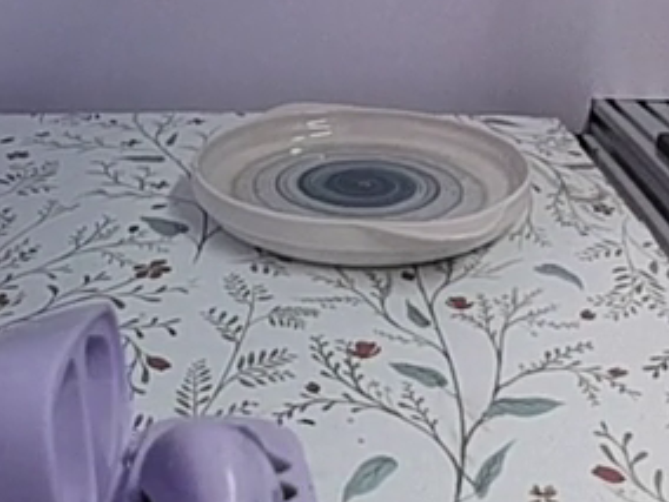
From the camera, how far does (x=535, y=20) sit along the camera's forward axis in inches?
24.80

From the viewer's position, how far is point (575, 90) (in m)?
0.658

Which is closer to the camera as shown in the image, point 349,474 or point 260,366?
point 349,474

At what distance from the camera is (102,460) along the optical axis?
7.5 centimetres

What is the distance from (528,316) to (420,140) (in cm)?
19.4

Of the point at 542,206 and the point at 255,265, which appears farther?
the point at 542,206

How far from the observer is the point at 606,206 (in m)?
0.448

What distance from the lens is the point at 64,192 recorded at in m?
0.454

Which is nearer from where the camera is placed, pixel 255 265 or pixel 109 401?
pixel 109 401

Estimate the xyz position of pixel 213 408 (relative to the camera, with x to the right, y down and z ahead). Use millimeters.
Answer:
(-42, 55, 275)

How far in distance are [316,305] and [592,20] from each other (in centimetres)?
42.2

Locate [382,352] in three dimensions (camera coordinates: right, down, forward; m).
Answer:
(0.019, 0.039, 0.312)

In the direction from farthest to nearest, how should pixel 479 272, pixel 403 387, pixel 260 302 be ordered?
1. pixel 479 272
2. pixel 260 302
3. pixel 403 387

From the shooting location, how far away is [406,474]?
249mm

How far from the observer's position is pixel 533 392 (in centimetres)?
28.8

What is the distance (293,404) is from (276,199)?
0.539 feet

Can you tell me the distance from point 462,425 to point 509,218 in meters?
0.140

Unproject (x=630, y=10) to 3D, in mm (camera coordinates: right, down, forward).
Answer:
(254, -196, 628)

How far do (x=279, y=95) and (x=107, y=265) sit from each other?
0.318 m

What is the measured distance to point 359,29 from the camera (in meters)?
0.632

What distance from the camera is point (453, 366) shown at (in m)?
0.304

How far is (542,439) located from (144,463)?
0.215 meters

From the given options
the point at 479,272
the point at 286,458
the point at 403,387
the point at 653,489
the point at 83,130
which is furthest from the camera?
the point at 83,130
